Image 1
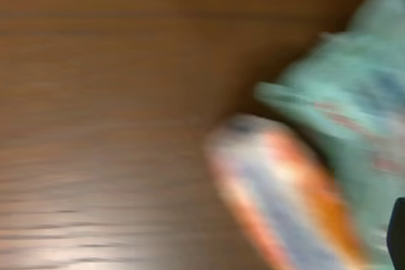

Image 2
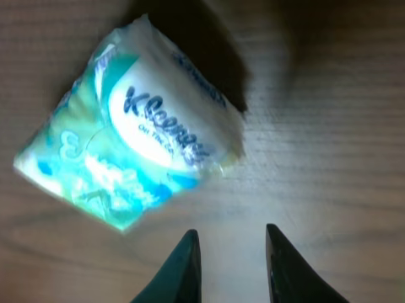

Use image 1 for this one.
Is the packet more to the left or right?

right

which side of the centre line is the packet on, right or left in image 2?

left

